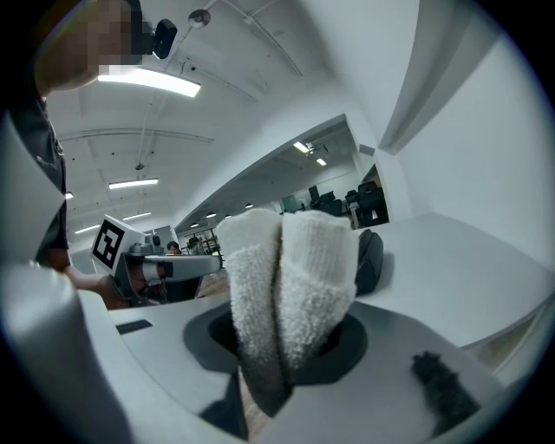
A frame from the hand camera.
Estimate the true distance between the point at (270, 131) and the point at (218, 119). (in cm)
137.2 centimetres

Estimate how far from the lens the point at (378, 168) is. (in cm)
141.6 centimetres

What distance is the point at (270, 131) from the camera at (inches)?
78.3 inches

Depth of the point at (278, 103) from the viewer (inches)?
69.8 inches

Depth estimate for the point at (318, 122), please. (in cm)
156.2 centimetres

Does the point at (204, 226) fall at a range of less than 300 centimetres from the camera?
no

